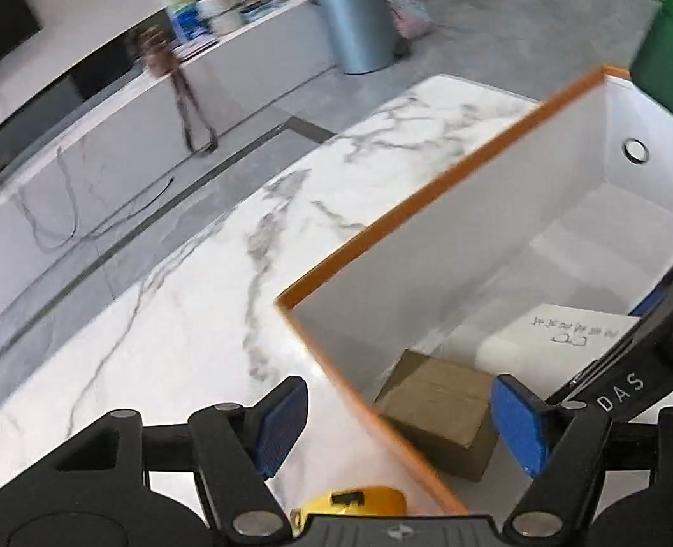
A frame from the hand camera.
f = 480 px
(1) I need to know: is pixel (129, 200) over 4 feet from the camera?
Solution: yes
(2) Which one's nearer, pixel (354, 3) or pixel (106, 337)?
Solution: pixel (106, 337)
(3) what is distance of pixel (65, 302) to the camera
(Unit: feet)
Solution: 4.3
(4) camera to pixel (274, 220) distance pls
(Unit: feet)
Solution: 1.5
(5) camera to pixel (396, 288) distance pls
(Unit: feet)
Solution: 0.9
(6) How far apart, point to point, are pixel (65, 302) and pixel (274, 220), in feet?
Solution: 3.8
